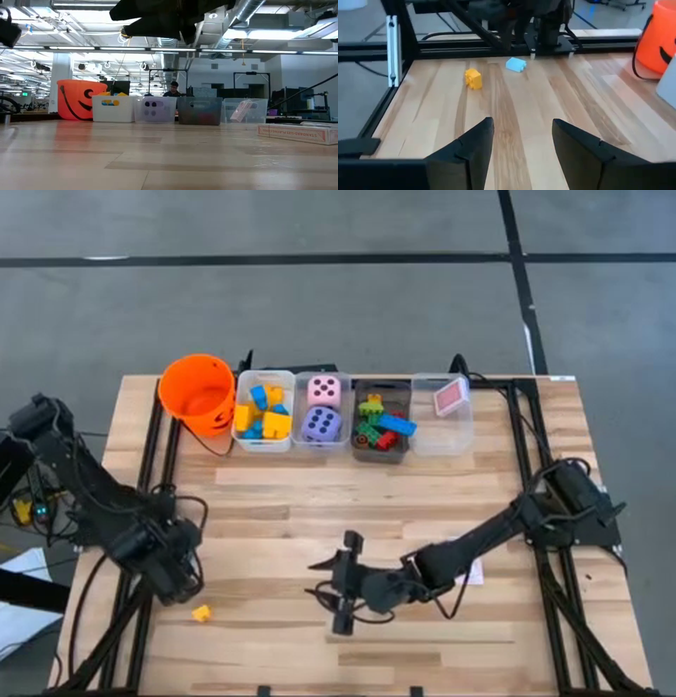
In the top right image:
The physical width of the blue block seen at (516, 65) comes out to 47 mm.
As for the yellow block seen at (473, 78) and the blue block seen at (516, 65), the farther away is the blue block.
